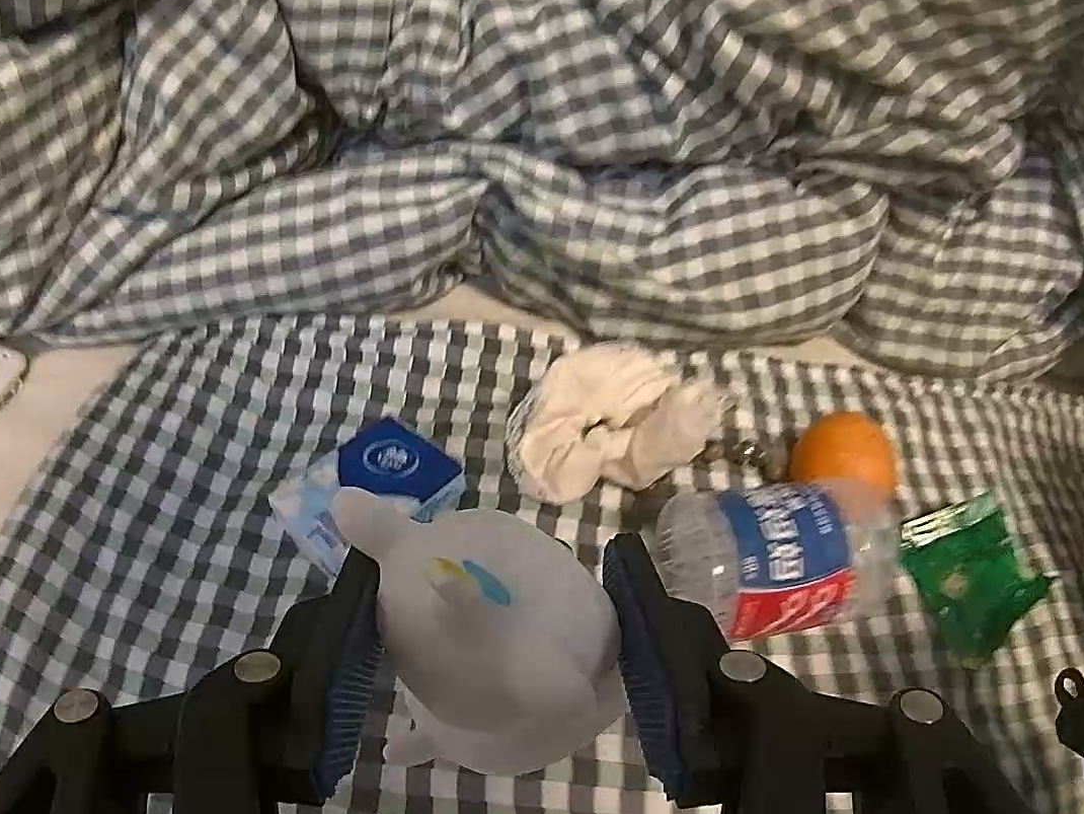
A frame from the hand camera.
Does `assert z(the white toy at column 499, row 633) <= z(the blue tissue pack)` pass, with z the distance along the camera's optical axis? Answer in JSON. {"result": "yes"}
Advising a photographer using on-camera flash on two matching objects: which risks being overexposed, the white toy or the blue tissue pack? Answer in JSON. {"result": "the white toy"}
